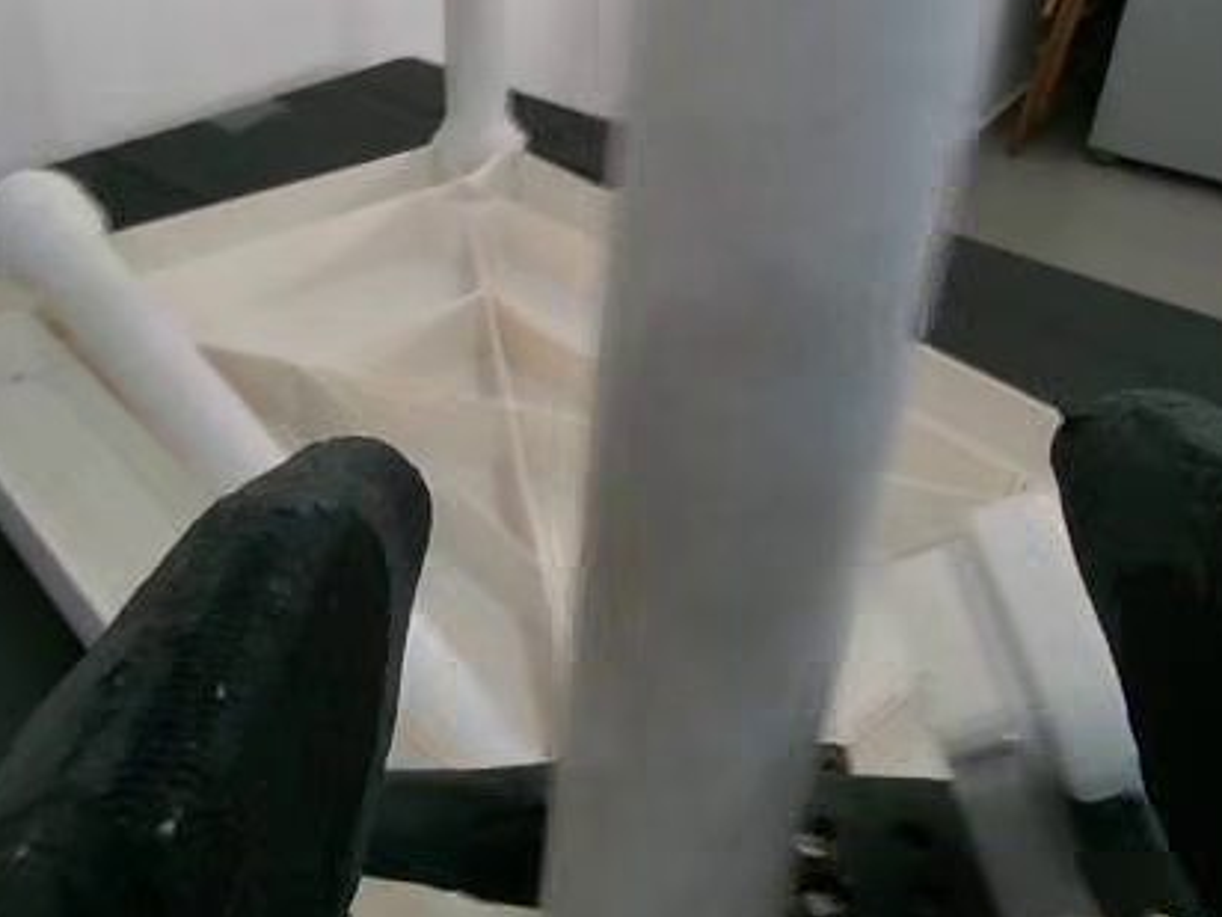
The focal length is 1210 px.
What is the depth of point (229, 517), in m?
0.080
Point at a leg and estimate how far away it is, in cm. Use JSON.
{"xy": [796, 209], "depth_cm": 9.1}
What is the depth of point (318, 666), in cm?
7.5
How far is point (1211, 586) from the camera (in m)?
0.076
